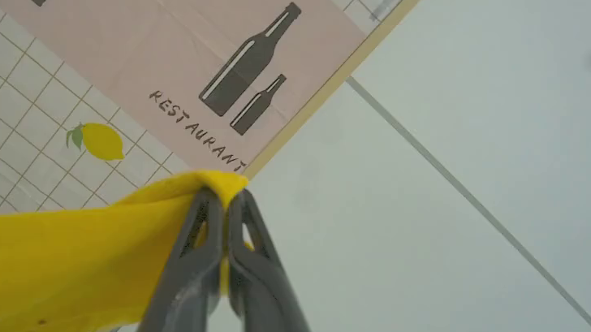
(1) i need the depth for the spot at column 551, row 130
(in cm) No need to be exact. Digits only.
Solution: 90
(2) Please tell me the depth of the plain pale wall at column 502, row 112 as seen from the camera. (in cm) No need to be exact. Digits only.
Solution: 87
(3) Find the difference in distance from the camera, the spot at column 312, row 275 versus the spot at column 25, row 93. (in cm) No need to be exact. Digits only.
Solution: 37
(4) Guess how far the spot at column 337, row 115 is from the lens. (in cm) No need to be exact. Digits only.
Solution: 80
(5) What's the camera depth reading for the spot at column 265, row 17? (in cm) No need to be exact. Digits only.
Solution: 55
(6) How far away does the spot at column 578, row 286 sit from the point where this was shot? (in cm) No need to be exact. Digits only.
Solution: 102
